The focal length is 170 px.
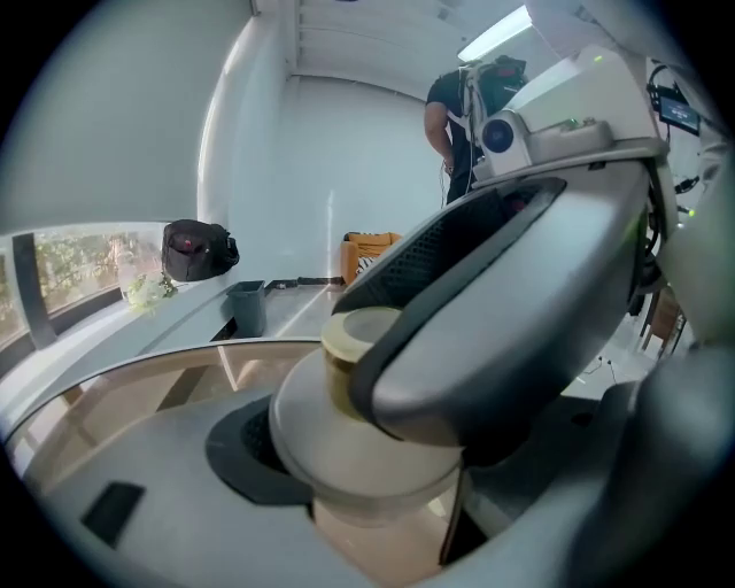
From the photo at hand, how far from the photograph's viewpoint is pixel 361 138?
178.2 centimetres

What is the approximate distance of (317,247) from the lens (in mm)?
2069

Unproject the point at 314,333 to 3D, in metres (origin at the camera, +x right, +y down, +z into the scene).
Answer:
(-0.362, 0.270, 1.072)

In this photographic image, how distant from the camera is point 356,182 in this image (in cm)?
195.8

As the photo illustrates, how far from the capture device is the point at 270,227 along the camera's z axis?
5.569 ft

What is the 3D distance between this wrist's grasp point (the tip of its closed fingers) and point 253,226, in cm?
160.3

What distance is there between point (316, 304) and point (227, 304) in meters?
0.76

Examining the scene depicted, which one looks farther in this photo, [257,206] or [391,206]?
[391,206]

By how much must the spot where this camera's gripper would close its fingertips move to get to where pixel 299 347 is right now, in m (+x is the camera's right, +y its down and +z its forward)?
(-0.079, 0.003, 0.053)

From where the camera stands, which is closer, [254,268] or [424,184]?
[254,268]

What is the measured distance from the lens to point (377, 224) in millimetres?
2206

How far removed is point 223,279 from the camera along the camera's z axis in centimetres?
81.4

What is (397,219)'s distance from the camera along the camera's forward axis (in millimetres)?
2270

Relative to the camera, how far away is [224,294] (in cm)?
83.5

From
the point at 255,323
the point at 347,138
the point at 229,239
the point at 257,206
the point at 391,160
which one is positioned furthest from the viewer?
the point at 391,160

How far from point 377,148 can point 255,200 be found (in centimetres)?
166.6

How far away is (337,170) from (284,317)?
1.80 metres

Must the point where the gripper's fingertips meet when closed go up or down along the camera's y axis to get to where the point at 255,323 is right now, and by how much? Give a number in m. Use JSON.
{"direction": "down", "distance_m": 0.134}

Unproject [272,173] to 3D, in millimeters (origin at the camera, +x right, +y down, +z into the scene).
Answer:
(-1080, -1310, 1555)

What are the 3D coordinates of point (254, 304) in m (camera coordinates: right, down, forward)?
(-0.654, 0.074, 0.872)

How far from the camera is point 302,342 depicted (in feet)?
0.55

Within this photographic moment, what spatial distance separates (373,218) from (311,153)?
44.38 inches

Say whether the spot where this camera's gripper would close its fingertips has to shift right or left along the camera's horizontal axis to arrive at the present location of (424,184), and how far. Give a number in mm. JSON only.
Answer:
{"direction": "right", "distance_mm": 774}

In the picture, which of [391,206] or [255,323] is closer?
[255,323]

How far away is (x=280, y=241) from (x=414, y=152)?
2.18 m

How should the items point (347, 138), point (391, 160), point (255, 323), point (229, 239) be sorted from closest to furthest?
point (229, 239), point (255, 323), point (347, 138), point (391, 160)

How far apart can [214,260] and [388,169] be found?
7.346 feet
